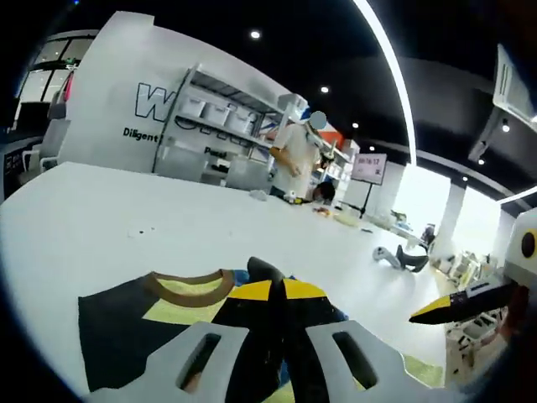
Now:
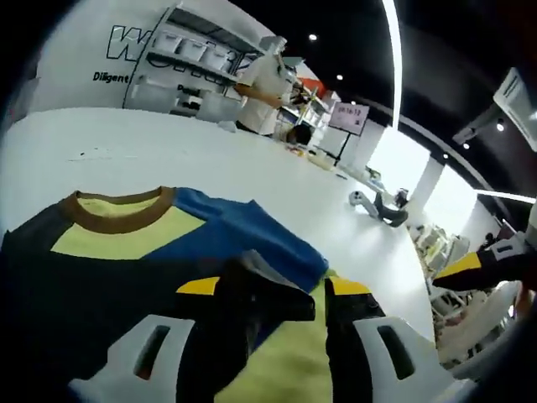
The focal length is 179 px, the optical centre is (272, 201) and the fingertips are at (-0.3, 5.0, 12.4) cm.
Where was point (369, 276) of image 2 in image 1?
[389, 323]
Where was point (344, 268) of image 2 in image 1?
[368, 318]
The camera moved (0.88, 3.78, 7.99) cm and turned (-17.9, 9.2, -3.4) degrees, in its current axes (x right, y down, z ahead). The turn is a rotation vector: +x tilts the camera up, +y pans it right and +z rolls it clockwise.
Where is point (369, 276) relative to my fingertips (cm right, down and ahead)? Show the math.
Match in image 1: (389, 323)
Lens distortion: too large to triangulate
Depth ≈ 22.9 cm
Right of the camera ≈ 15.0 cm
Down from the camera ≈ 11.7 cm
From the fingertips = (right, down, depth) - fingertips = (15.0, 11.7, 22.9) - (-0.3, 5.0, 12.4) = (15.3, 6.7, 10.5) cm
Is that point where the fingertips would close? no
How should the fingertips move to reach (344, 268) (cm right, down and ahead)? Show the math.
Match in image 1: (368, 318)
Lens distortion: too large to triangulate
Depth ≈ 22.5 cm
Right of the camera ≈ 10.1 cm
Down from the camera ≈ 9.5 cm
From the fingertips = (right, down, depth) - fingertips = (10.1, 9.5, 22.5) - (-0.3, 5.0, 12.4) = (10.4, 4.5, 10.1) cm
Is that point where the fingertips would close? no
